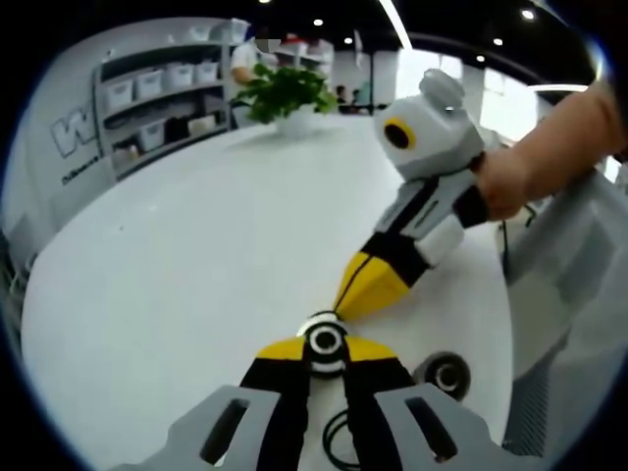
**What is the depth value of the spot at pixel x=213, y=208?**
0.300 metres.

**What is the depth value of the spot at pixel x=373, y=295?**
0.128 metres.

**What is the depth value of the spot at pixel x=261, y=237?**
0.237 metres.

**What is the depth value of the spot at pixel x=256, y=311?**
0.161 metres.

